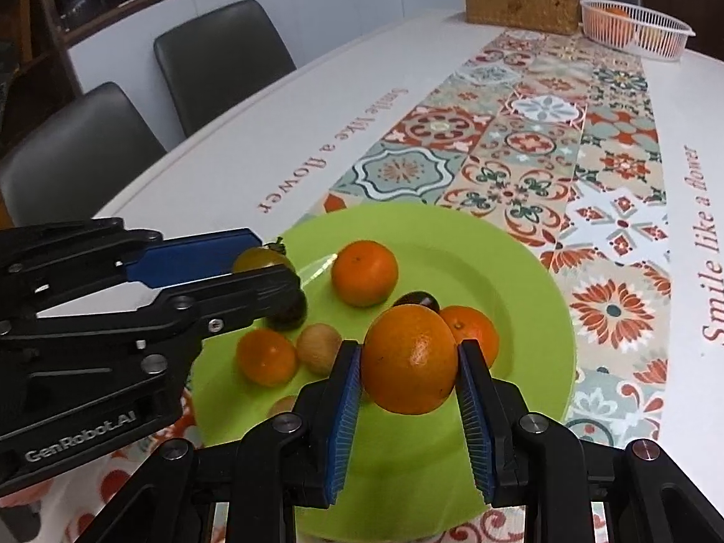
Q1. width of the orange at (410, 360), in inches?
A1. roughly 1.2 inches

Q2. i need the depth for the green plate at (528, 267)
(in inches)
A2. roughly 8.9 inches

